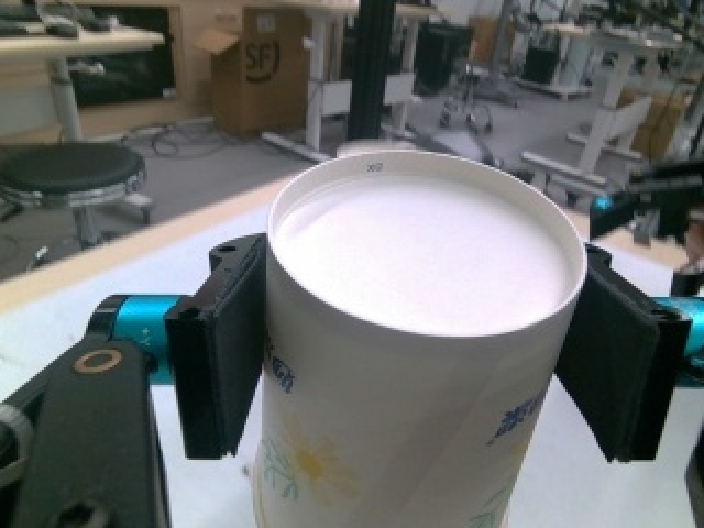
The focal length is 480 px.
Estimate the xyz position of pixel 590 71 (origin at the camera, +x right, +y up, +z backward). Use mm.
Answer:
(2547, 2054, -5010)

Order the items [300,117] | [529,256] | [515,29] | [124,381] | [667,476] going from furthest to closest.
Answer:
1. [515,29]
2. [300,117]
3. [667,476]
4. [529,256]
5. [124,381]

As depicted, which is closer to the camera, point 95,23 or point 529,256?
point 529,256

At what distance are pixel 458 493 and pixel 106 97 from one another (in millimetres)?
2837

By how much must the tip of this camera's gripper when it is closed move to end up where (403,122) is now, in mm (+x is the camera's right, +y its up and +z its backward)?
(306, 876, -2802)

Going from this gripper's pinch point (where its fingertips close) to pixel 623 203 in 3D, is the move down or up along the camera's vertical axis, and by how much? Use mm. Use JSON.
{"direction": "up", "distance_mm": 52}

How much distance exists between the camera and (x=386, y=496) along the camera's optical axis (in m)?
0.088

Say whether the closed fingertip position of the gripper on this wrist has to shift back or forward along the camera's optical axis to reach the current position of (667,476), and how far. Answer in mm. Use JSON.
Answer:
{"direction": "forward", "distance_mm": 192}

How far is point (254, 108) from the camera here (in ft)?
8.491

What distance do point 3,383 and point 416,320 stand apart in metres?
0.351

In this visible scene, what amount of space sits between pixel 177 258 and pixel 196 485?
0.246 meters

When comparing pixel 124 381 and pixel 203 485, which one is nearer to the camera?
pixel 124 381

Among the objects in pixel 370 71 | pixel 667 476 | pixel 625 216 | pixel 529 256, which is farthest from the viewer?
pixel 370 71

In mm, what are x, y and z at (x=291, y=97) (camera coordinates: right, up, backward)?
(-342, 943, -2712)

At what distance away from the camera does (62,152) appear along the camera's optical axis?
1183mm

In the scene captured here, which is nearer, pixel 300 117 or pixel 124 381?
pixel 124 381

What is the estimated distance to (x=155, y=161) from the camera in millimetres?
2267

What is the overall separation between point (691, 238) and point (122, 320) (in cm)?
40.8

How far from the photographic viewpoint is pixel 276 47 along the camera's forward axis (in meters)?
2.498

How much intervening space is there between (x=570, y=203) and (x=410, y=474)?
8.079 feet

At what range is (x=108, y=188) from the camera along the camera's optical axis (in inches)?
42.90

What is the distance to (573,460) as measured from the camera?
1.016ft

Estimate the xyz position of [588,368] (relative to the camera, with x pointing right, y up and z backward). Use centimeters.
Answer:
(4.4, -2.0, -8.8)

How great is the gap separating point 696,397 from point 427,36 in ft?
12.836

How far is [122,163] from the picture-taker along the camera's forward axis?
3.809 ft

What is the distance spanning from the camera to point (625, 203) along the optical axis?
0.345 meters

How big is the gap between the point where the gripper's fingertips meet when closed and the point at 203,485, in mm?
222
